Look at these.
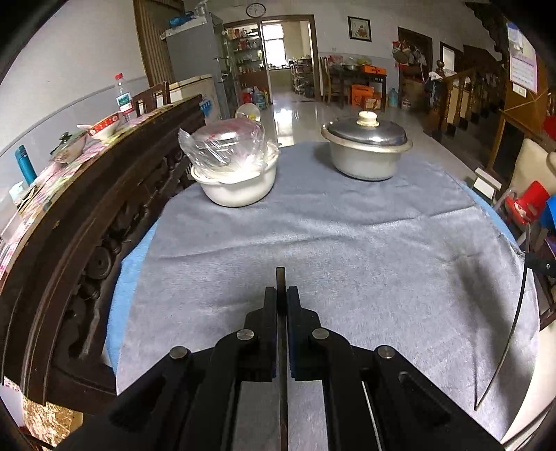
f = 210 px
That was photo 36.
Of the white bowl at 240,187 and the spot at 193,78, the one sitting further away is the spot at 193,78.
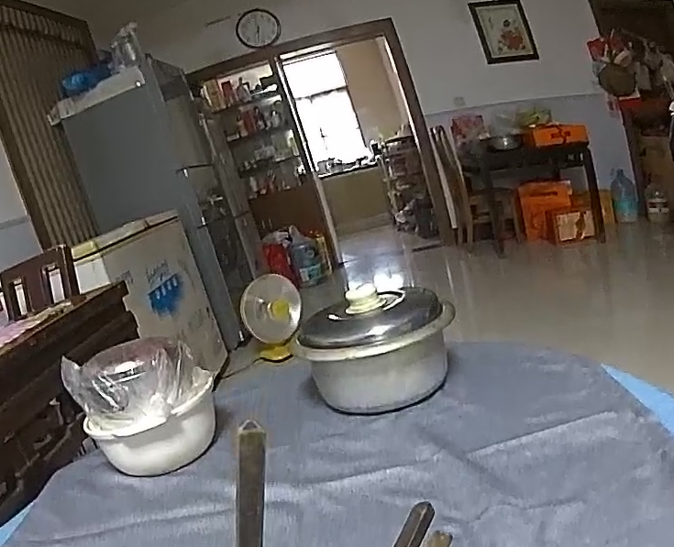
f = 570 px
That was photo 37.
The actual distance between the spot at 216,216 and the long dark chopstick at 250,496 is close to 340.1 centimetres.
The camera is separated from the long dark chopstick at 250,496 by 12.0 centimetres.
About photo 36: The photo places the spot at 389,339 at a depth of 21.7 centimetres.
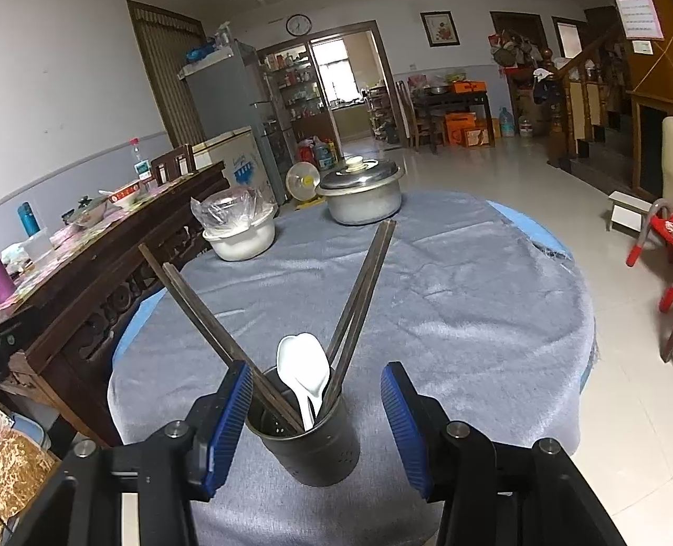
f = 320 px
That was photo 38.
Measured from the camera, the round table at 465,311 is 41.0 centimetres away.
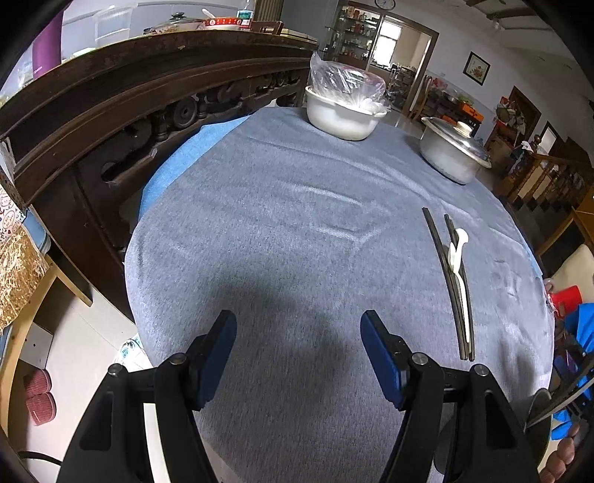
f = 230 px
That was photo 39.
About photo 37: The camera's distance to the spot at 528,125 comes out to 457.6 centimetres.
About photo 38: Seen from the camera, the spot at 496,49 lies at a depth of 357.7 centimetres.
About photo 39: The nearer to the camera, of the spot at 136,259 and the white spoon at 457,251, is the spot at 136,259.
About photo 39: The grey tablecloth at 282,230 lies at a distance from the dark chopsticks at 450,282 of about 22.4 centimetres.
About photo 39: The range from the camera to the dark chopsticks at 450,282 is 24.6 centimetres.
